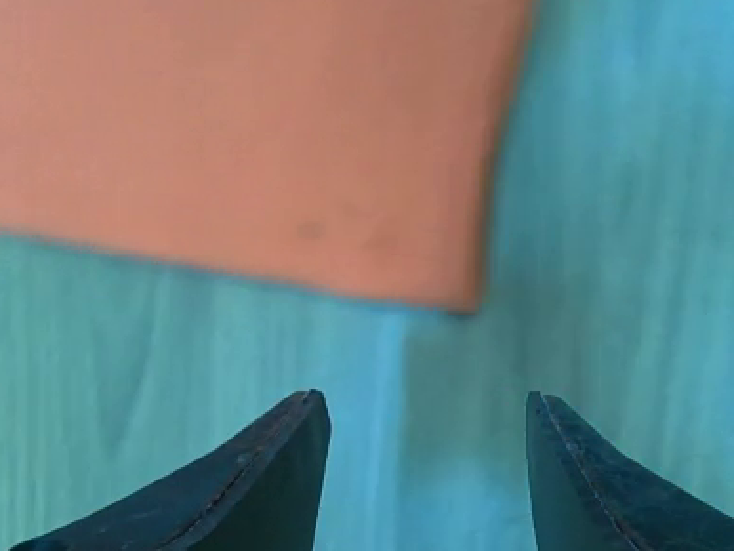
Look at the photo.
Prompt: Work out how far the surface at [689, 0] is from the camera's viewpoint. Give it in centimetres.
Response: Maybe 17.0 centimetres.

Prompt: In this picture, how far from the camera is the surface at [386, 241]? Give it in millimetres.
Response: Approximately 196 millimetres.

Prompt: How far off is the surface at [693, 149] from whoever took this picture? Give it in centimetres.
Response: I'd say 17.1 centimetres.

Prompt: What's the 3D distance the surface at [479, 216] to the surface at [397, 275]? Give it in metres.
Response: Around 0.026 metres.

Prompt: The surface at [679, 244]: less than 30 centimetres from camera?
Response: yes

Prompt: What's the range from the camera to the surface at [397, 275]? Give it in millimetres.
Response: It's roughly 196 millimetres from the lens.

